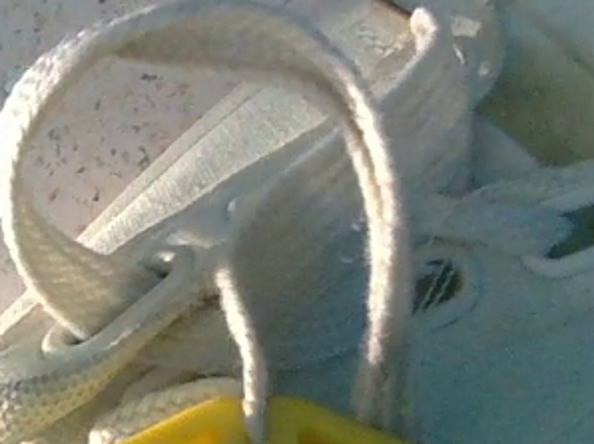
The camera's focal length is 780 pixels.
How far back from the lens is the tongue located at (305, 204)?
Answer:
~9.9 centimetres
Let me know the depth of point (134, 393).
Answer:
~10.1 centimetres
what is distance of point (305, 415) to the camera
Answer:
~8.7 centimetres
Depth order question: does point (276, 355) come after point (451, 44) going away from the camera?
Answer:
No
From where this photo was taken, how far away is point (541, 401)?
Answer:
~12.3 centimetres
